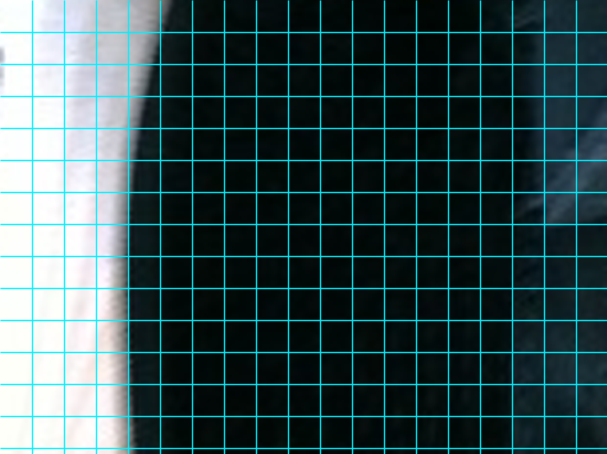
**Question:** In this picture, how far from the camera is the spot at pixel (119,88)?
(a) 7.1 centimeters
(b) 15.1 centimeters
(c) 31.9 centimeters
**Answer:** b

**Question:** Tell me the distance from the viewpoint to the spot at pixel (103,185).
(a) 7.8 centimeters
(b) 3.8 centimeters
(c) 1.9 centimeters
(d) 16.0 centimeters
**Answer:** d

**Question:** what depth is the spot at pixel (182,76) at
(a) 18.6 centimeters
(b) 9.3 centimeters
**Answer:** b

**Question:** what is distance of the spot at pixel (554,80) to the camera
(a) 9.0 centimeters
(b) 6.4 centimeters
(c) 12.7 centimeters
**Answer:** a

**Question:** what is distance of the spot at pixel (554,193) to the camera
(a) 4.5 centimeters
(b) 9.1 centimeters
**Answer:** b

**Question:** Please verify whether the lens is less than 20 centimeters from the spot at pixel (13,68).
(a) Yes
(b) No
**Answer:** a

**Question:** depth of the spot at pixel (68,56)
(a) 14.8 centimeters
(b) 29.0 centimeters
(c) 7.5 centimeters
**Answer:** a

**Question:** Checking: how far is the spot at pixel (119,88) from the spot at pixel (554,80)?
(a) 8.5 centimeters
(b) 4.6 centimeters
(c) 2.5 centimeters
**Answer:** a

